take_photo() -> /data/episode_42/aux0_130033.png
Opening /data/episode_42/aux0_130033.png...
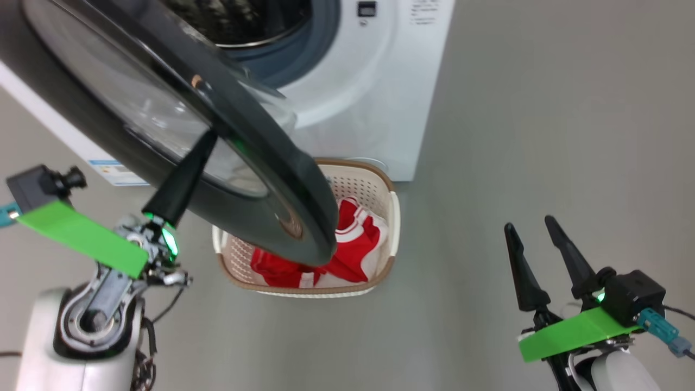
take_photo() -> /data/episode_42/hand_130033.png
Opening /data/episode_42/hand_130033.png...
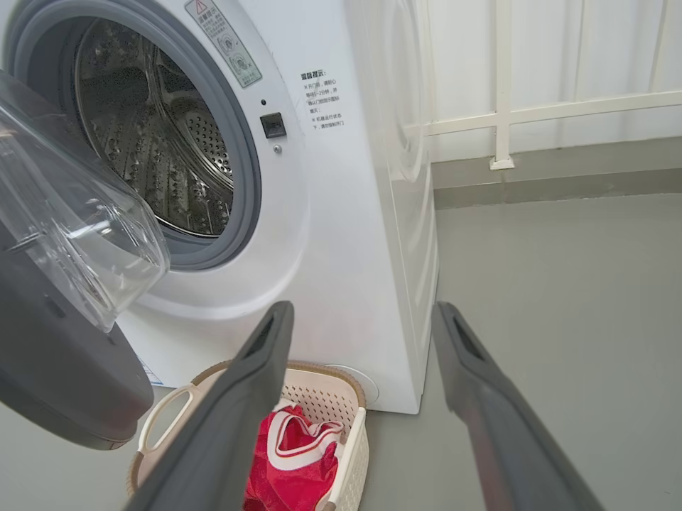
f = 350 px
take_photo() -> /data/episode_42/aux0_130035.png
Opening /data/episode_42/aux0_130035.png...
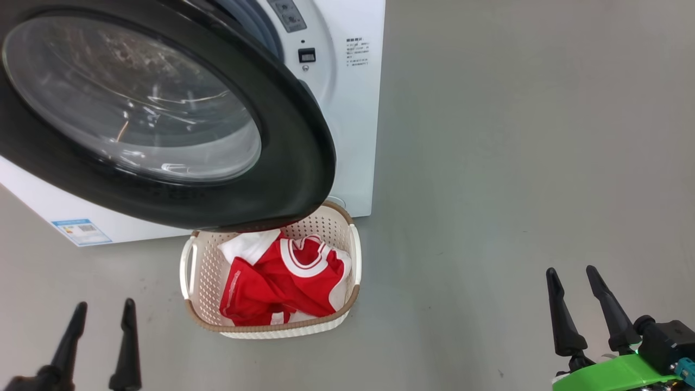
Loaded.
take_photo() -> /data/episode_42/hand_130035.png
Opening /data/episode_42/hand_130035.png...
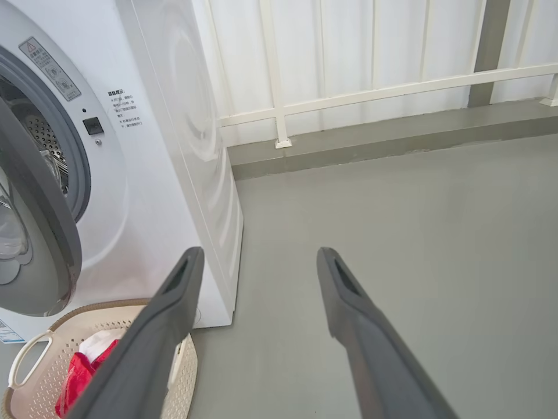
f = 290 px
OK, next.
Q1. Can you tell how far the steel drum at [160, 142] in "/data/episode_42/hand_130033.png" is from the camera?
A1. Around 78.6 cm.

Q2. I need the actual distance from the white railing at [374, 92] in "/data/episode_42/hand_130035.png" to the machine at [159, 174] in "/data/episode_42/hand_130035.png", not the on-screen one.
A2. Around 114.4 cm.

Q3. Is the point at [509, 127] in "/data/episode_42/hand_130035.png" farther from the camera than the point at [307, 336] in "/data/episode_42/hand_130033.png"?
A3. Yes.

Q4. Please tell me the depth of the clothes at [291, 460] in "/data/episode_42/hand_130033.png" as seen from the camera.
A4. Around 41.0 cm.

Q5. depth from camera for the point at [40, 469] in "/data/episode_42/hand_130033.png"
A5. Around 64.1 cm.

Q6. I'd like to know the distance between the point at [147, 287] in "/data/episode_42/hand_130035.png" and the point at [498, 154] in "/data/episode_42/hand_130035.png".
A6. Around 127.6 cm.

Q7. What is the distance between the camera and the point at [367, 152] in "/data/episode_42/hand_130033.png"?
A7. Around 32.7 cm.

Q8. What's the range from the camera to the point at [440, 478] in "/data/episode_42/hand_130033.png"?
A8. Around 46.0 cm.

